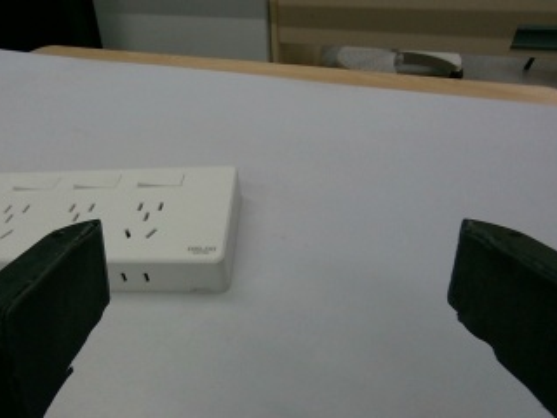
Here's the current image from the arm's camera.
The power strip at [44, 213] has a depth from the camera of 21.8 centimeters.
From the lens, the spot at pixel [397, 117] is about 34.5 centimeters away.
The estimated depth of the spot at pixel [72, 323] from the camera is 7.3 centimeters.
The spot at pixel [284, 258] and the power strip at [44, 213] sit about 14.8 centimeters from each other.
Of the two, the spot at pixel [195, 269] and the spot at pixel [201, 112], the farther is the spot at pixel [201, 112].
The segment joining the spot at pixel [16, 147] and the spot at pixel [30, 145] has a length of 1.4 centimeters.
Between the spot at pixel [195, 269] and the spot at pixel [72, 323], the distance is 11.8 centimeters.
